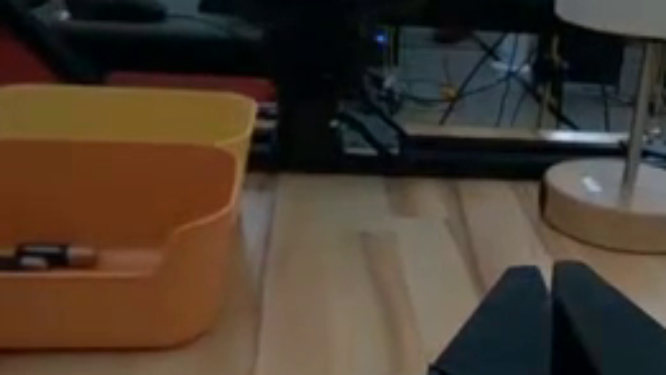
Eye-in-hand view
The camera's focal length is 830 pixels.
Between the surface at (547,39) and the surface at (279,128), the one that lies farther from the camera is the surface at (547,39).
The estimated depth of the surface at (279,353) from the camera is 465 millimetres.
The z-distance from the camera to the surface at (560,279) is 97 millimetres.
Straight-line distance, the surface at (547,39) to the surface at (560,279): 1104 millimetres.
Along the camera's viewing axis, the surface at (299,243) is 606 millimetres out.
In this image, the depth of the surface at (144,113) is roughly 690 millimetres.
Seen from the camera, the surface at (197,276) lies at a depth of 451 millimetres.
Going straight from the surface at (279,353) to the surface at (279,128) covers 327 millimetres.
